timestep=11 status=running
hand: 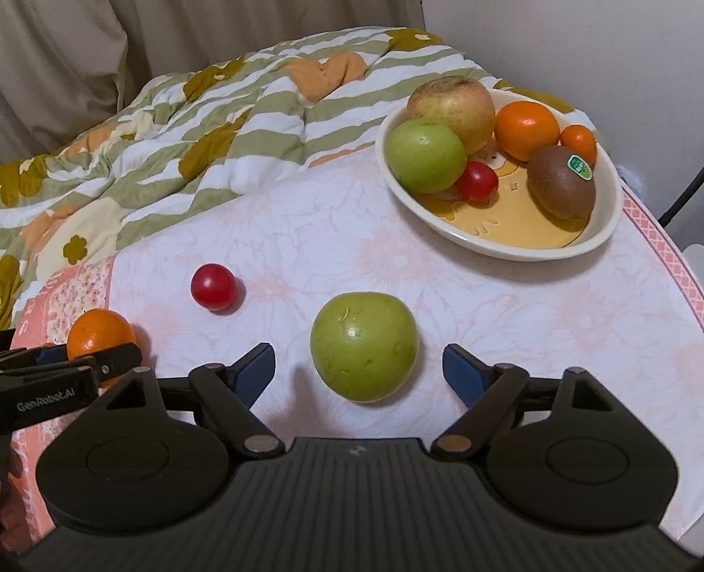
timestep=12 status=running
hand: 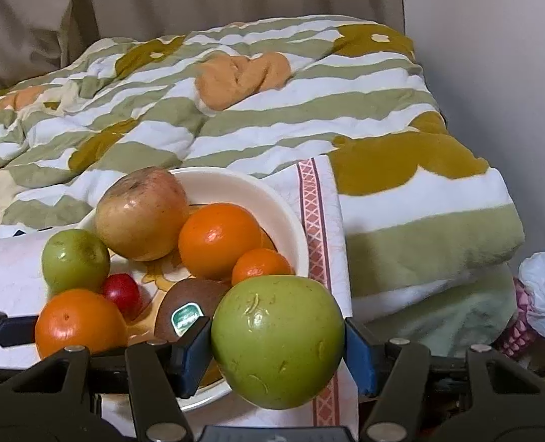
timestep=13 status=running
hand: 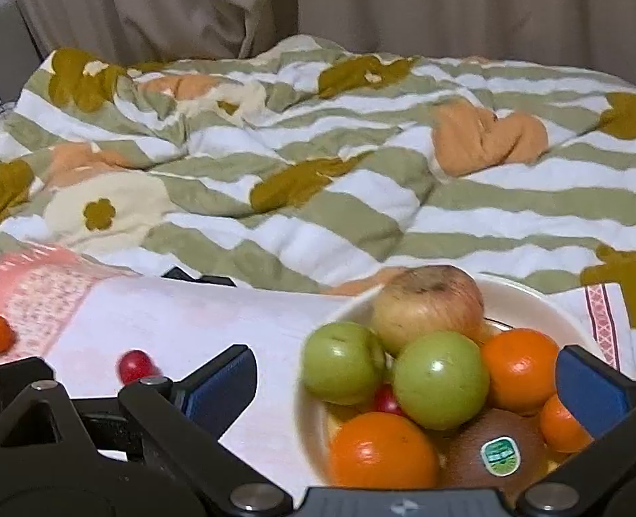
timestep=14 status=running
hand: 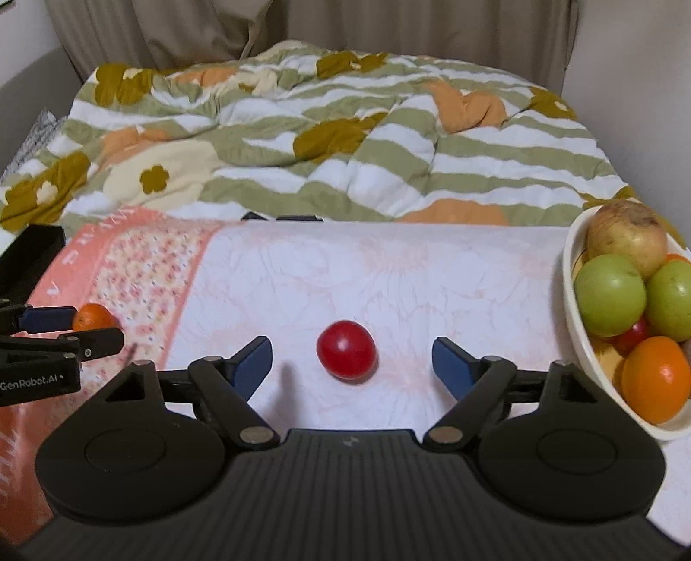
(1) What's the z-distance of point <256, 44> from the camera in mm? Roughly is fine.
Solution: 969 mm
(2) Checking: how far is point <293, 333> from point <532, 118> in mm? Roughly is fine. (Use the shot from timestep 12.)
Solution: 689 mm
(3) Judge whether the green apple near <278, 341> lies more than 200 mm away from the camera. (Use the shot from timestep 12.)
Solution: nope
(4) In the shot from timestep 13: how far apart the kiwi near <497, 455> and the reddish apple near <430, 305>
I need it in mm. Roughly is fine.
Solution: 100 mm
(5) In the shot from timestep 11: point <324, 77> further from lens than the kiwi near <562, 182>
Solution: yep
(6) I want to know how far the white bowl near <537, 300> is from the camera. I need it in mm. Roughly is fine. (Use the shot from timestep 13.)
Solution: 324 mm
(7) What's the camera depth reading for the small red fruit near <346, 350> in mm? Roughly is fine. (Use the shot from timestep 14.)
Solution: 166 mm
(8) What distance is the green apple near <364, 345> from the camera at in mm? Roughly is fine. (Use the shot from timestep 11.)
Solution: 143 mm
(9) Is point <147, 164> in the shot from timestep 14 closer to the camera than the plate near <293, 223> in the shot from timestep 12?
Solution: nope
